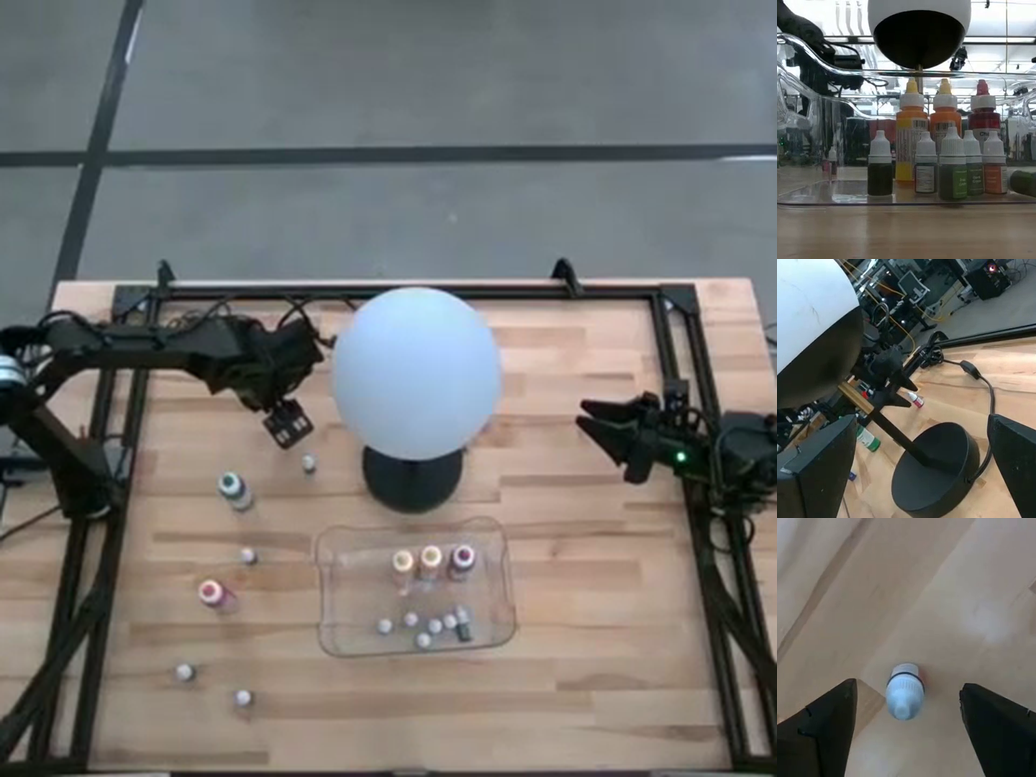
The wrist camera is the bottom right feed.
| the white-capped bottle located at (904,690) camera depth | 4.0in. |
